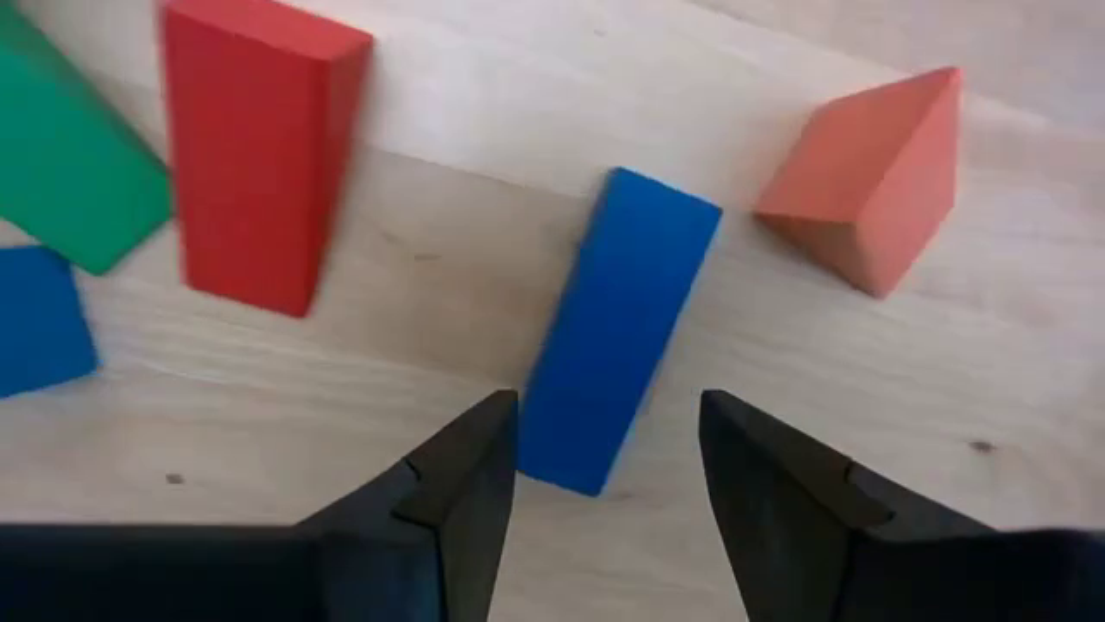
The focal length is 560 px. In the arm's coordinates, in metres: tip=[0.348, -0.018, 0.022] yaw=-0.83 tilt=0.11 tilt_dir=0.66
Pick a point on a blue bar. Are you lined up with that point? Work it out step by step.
Blue bar: at (617, 325)
Going straight down, the gripper lands at: (603, 380)
Offset right in the image ≈ 0.004 m
Offset up in the image ≈ 0.013 m
Image right, in the arm's axes = (cos(yaw), sin(yaw)) = (cos(-0.83), sin(-0.83)) = (0.675, -0.738)
Image up, in the arm's axes = (-sin(yaw), cos(yaw)) = (0.738, 0.675)
Move = offset right · image right + offset up · image up = 0.004 · (0.675, -0.738) + 0.013 · (0.738, 0.675) = (0.012, 0.006) m
New position = tip + move = (0.348, -0.018) + (0.012, 0.006) = (0.360, -0.012) m
Distance to move = √(0.012² + 0.006²) = 0.013 m
Lined up (within 0.02 m)? 0.013 < 0.02, so yes
